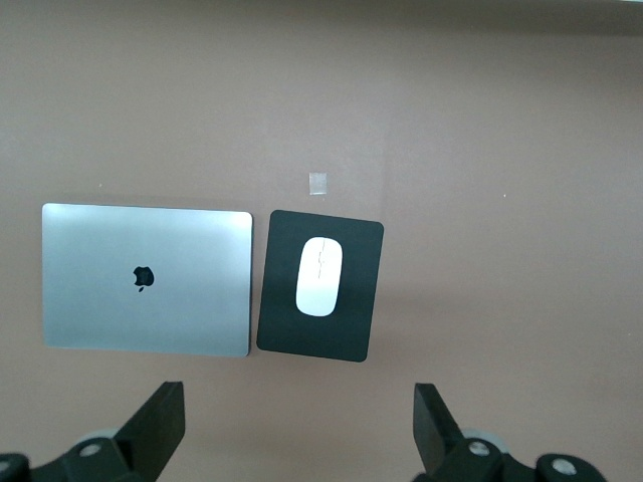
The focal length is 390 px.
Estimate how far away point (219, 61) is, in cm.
54.3
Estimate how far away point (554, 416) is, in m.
0.57
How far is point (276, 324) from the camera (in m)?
0.57
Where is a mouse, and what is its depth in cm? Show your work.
Position in the image: (319, 263)
Edges: (313, 316), (324, 237)
Span in the image = √((324 − 313)² + (316 − 237)²) = 80 px
True span ≈ 11.6 cm
Depth = focal length × true span ÷ span in the image = 390 × 11.6 ÷ 80 = 56.5 cm
